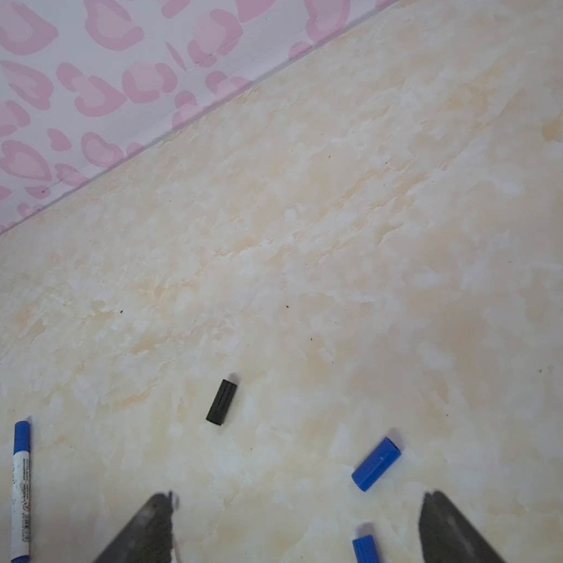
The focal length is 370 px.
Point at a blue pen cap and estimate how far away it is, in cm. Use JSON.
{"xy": [382, 456], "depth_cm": 23.9}
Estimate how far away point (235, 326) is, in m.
0.34
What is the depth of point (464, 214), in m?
0.29
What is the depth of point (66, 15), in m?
0.43
